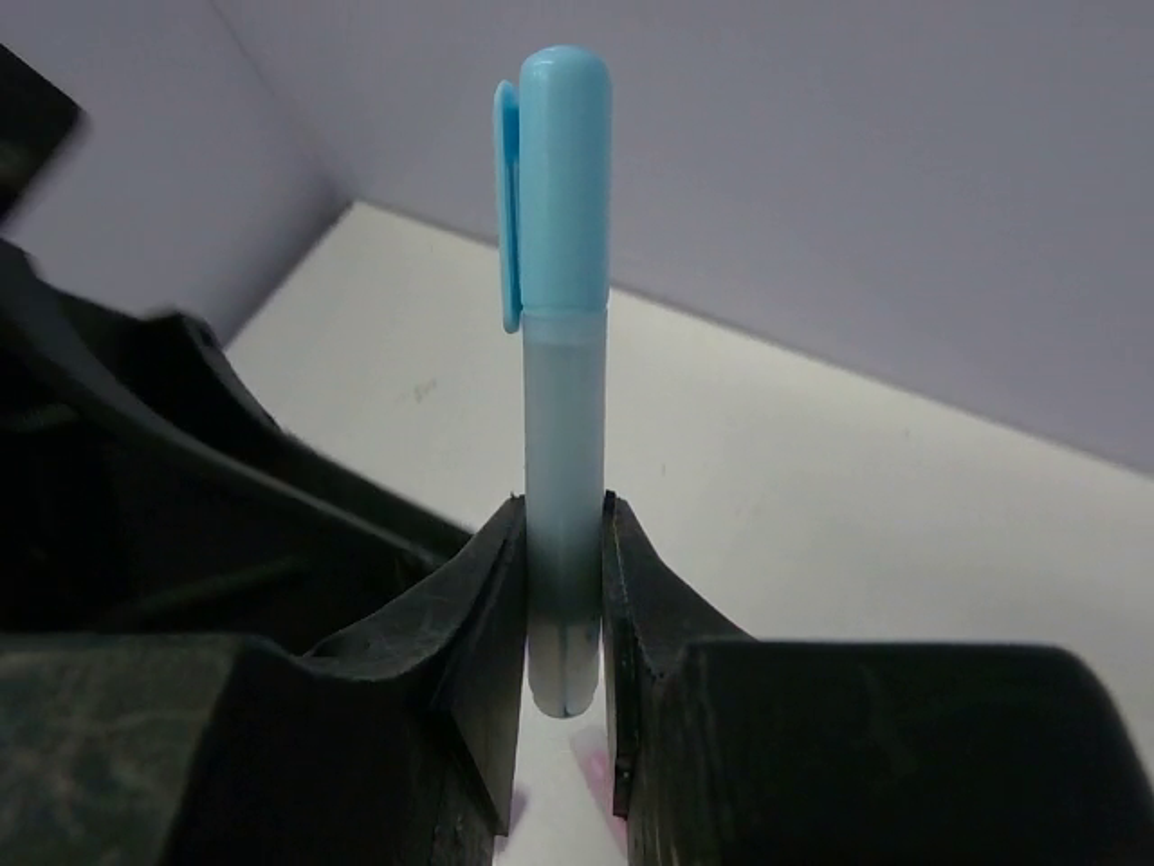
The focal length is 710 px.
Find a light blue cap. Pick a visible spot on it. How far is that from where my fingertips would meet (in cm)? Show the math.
Where the fingertips would meet: pixel (565, 517), depth ≈ 14.9 cm
Light blue cap: pixel (550, 139), depth ≈ 11.2 cm
Forward = object depth - fingertip depth = 11.2 - 14.9 = -3.7 cm
Right of the fingertips ≈ -0.1 cm
Down from the fingertips ≈ -6.4 cm
Distance = √(forward² + right² + down²) = √((-3.7)² + (-0.1)² + (-6.4)²) = 7.4 cm
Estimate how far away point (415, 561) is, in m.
0.146
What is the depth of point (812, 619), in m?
0.495
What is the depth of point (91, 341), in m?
0.173
